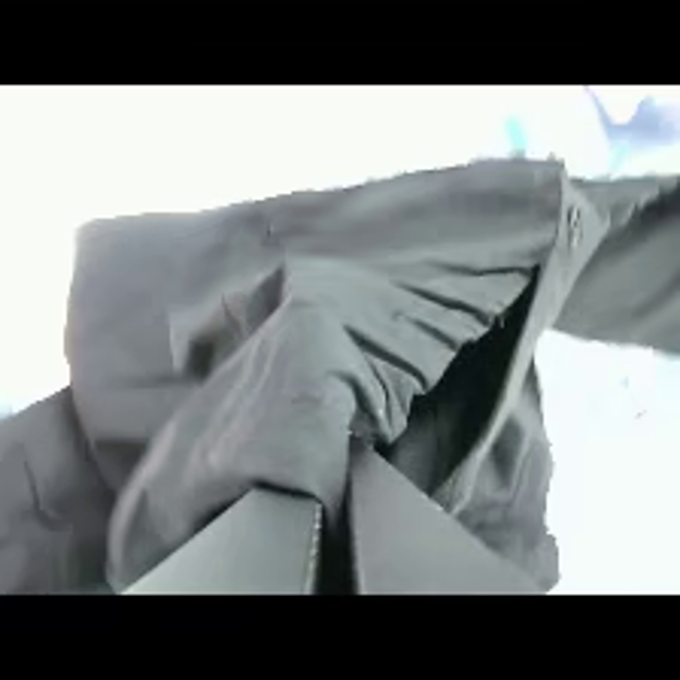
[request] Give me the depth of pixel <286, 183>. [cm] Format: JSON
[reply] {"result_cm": 60.6}
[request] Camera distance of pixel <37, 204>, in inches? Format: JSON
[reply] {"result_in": 20.2}
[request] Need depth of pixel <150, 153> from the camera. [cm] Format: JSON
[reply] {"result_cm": 55.8}
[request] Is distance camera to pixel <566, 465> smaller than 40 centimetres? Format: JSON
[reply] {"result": false}
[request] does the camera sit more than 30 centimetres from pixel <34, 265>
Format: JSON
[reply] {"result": true}
